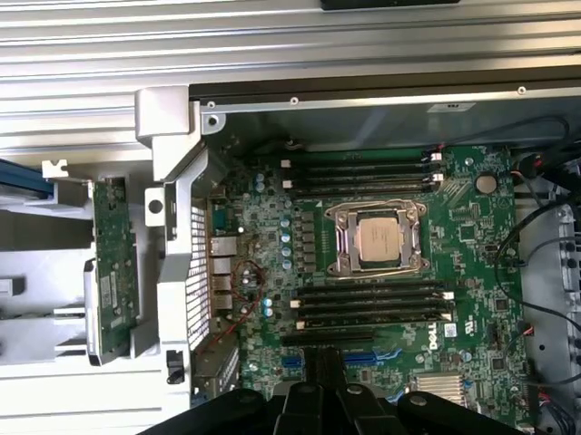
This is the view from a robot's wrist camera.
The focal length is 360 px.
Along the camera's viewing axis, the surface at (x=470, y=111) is 254 mm out.
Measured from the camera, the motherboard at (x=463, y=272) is 356 mm away.
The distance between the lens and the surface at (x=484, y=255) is 356 mm.
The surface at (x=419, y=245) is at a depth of 358 mm.
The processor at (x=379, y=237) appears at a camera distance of 352 mm.
